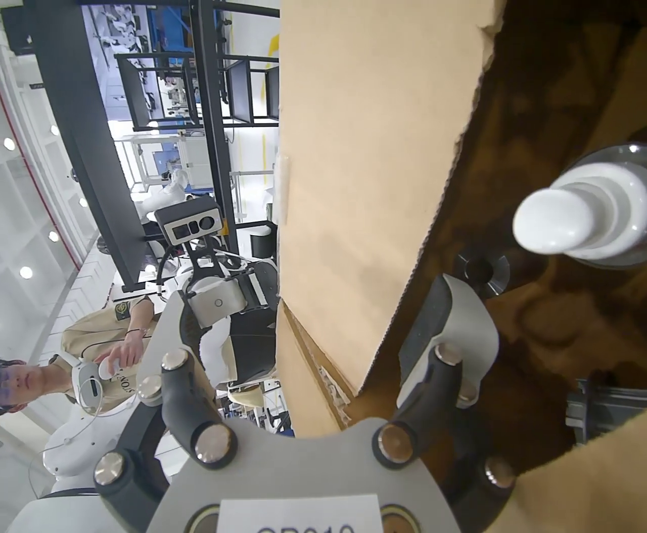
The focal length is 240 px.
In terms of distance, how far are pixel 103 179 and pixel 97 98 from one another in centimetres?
24.1

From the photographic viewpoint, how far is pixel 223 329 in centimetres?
47.2

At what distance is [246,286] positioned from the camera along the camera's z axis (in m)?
0.28

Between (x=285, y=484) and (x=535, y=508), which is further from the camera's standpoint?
(x=535, y=508)

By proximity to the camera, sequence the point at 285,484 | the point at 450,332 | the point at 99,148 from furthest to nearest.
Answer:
the point at 99,148, the point at 450,332, the point at 285,484

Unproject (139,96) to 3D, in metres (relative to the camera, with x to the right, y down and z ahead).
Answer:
(-0.905, -0.861, 1.155)

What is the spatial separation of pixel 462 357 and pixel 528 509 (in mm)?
124

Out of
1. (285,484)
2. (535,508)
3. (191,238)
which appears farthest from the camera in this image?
(191,238)

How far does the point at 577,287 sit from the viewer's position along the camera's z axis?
14.4cm

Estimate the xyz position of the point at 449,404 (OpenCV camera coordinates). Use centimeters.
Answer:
(3.4, 3.6, 6.2)

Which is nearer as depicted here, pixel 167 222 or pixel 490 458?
pixel 490 458

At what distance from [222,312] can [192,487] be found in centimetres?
24.0

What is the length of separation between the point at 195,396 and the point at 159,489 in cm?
2.6

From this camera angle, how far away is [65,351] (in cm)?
79.7

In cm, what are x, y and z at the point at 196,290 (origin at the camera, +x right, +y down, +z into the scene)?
(-13.6, 2.8, 27.2)

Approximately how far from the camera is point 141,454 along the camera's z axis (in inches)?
2.57

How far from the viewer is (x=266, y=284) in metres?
0.27

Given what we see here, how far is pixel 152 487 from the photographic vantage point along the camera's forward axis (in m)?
0.06

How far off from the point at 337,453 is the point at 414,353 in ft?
0.15

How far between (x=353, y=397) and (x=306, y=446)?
0.12m

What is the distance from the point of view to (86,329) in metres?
0.85

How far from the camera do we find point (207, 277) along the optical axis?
0.31 m

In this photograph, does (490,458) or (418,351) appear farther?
(418,351)
